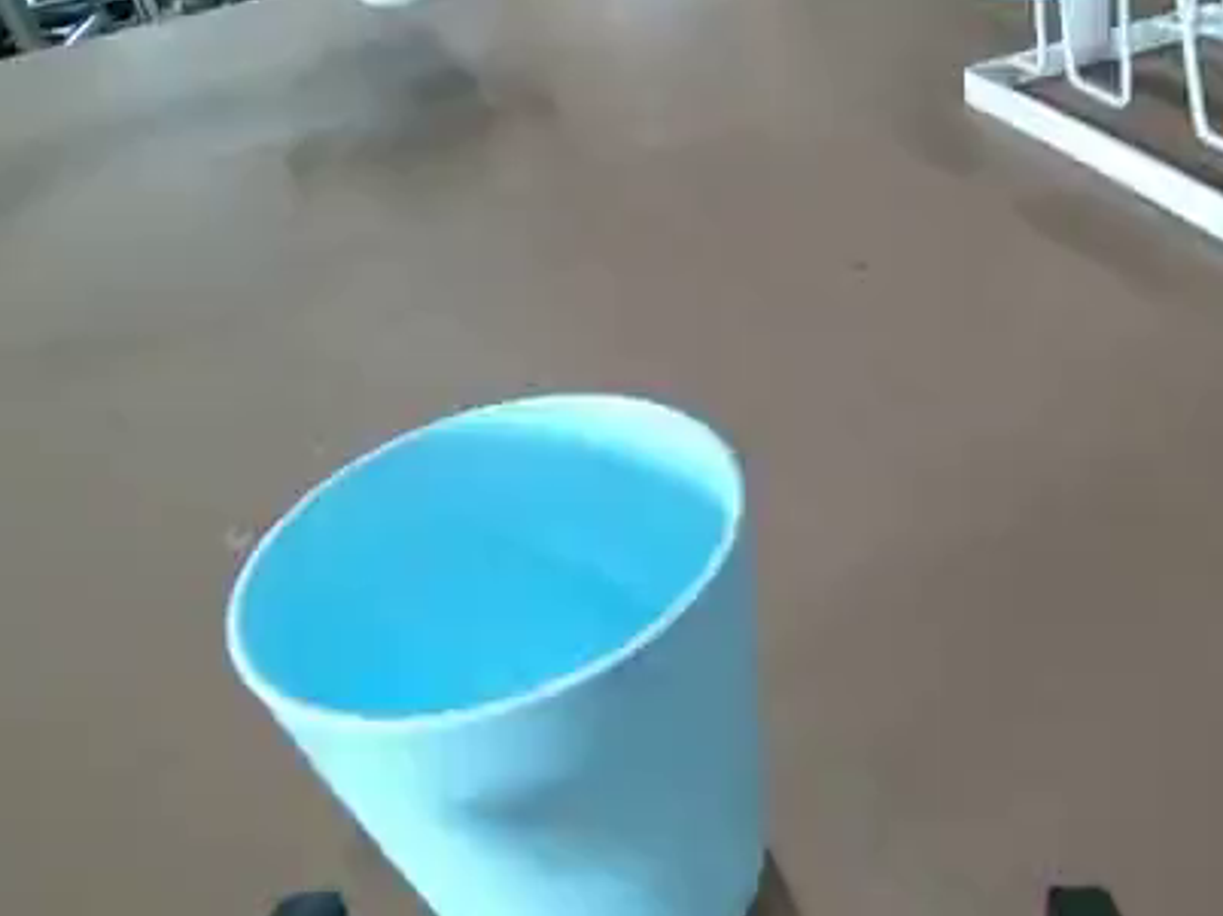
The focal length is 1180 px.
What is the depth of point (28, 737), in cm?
28.4
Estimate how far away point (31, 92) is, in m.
0.94
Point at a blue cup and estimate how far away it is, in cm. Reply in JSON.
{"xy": [497, 628], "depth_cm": 21.7}
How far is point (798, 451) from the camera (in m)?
0.33
